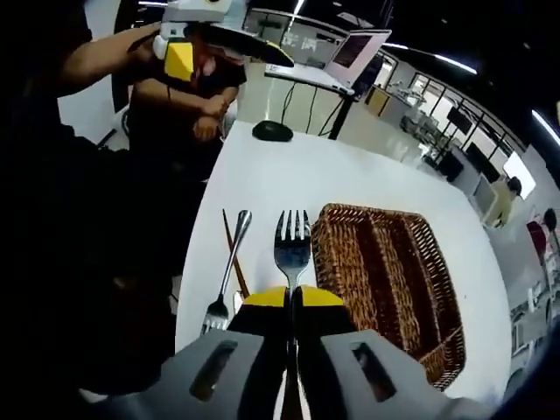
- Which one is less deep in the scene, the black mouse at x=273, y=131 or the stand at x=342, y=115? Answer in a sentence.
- When the black mouse at x=273, y=131 and the stand at x=342, y=115 are compared by distance to the camera, the closer is the black mouse.
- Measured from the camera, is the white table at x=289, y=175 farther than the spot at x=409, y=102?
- no
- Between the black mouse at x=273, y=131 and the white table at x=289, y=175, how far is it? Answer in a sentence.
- The estimated distance from the black mouse at x=273, y=131 to the white table at x=289, y=175 is 13.6 centimetres.
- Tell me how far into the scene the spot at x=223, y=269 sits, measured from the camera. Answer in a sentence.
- Seen from the camera, the spot at x=223, y=269 lies at a depth of 21.2 centimetres.
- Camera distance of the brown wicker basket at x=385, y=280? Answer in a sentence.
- The camera sees the brown wicker basket at x=385, y=280 at a depth of 21.3 centimetres.
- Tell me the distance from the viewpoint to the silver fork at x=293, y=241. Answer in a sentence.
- The estimated depth of the silver fork at x=293, y=241 from the camera is 13.0 centimetres.
